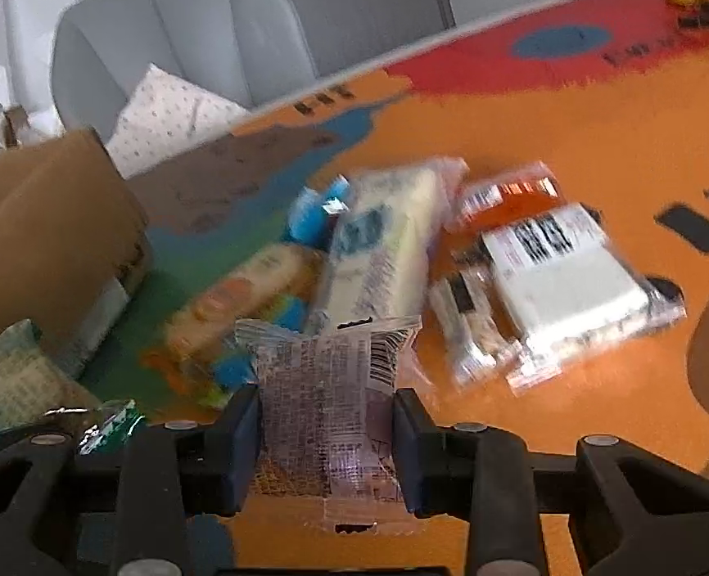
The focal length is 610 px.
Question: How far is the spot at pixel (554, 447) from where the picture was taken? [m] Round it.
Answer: About 0.20 m

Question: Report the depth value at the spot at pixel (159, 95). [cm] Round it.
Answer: About 101 cm

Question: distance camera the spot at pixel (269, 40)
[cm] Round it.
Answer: About 102 cm

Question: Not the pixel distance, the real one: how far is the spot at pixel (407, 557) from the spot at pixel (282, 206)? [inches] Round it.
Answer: About 10 in

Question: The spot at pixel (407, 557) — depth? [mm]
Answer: About 181 mm

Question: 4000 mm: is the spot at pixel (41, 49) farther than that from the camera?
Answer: No

